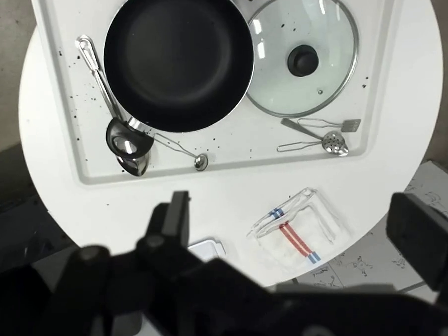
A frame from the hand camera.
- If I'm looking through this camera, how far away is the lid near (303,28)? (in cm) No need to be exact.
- 69 cm
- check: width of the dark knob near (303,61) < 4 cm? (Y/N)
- N
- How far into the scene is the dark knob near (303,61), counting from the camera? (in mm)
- 694 mm
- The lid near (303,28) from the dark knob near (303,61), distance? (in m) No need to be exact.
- 0.06 m
